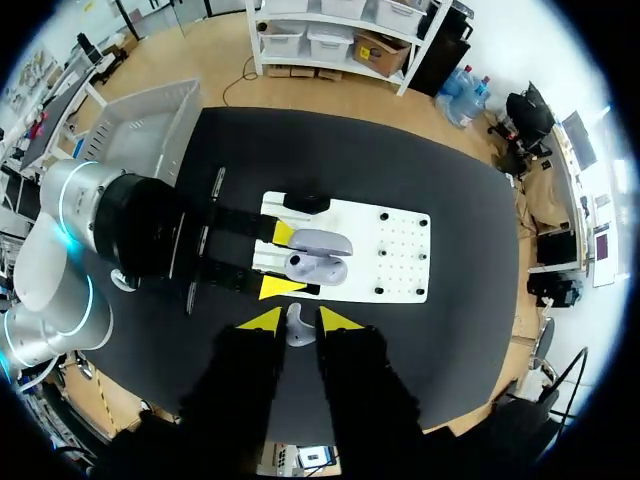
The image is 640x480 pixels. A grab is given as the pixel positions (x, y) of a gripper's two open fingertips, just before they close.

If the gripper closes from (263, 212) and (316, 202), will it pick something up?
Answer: No

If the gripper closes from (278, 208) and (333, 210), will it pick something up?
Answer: Yes

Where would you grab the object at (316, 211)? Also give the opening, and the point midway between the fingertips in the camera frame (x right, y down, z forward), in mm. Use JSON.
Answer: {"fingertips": [[304, 222], [307, 193]], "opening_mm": 47, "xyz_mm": [-3, -40, 328]}

